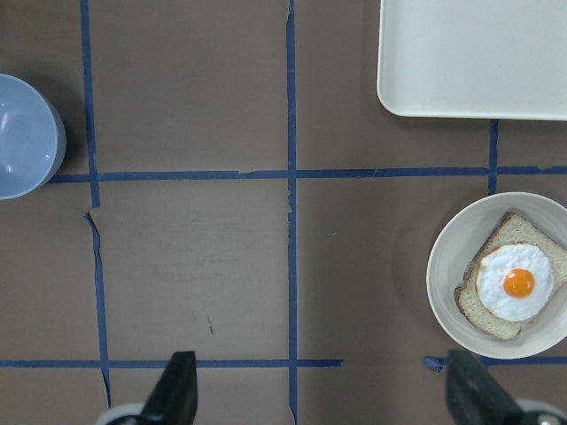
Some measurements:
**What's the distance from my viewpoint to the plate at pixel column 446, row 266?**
It's 49.6 cm away.

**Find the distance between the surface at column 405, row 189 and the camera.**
49.4 cm from the camera.

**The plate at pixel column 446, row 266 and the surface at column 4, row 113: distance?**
The distance is about 55.8 cm.

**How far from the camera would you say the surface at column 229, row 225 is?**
It's roughly 50.2 cm from the lens.

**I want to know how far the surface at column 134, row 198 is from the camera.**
50.0 cm, roughly.

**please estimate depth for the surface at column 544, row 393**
Depth: 51.8 cm.

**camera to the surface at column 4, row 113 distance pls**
Estimated at 48.4 cm.

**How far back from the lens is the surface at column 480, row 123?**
Somewhere near 48.5 cm.

